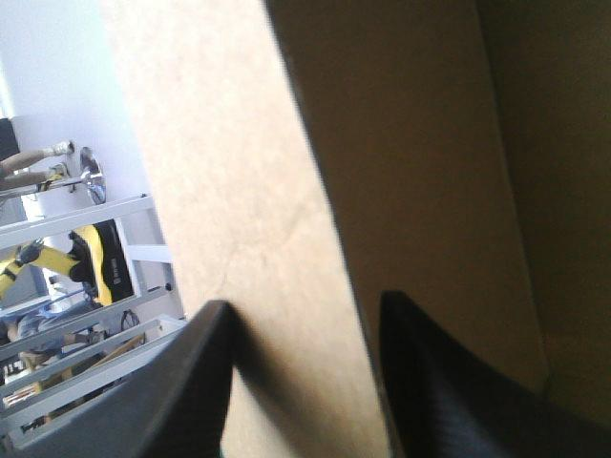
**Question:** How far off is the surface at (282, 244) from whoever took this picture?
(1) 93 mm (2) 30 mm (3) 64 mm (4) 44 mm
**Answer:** 1

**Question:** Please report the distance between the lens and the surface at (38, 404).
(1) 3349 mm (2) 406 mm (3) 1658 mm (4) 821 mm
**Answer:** 3

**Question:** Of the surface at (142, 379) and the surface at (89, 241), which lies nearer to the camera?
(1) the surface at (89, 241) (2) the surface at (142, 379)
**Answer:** 2

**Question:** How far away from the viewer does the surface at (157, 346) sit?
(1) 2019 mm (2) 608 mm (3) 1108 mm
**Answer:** 1

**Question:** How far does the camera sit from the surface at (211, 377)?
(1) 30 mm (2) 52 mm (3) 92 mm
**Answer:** 3

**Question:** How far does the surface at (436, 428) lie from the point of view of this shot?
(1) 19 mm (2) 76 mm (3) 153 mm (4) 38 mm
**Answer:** 2

